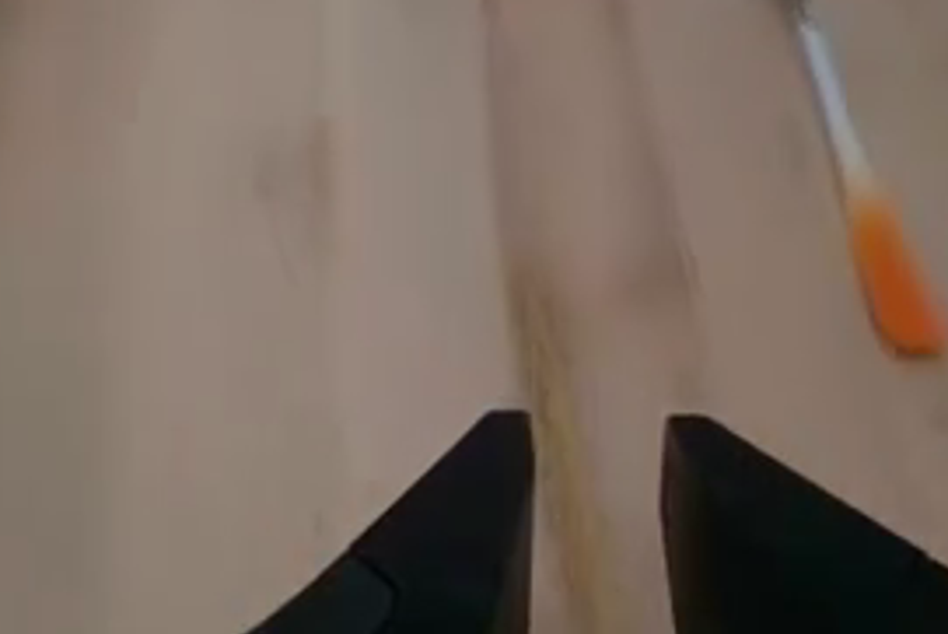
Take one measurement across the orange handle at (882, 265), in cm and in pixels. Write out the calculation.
True size ≈ 5.0 cm
Endpoints: (852, 197), (924, 356)
Apparent size = √((924 − 852)² + (356 − 197)²) = 175 px
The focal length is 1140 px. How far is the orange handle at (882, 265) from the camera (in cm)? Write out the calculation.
Distance = focal length × true size ÷ apparent size = 1140 × 5.0 ÷ 175 = 32.6 cm
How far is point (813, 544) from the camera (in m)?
0.077
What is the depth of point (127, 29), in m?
0.306
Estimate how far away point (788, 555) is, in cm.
7.5
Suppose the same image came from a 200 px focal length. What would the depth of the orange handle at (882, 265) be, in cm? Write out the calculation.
Distance = focal length × true size ÷ apparent size = 200 × 5.0 ÷ 175 = 5.7 cm
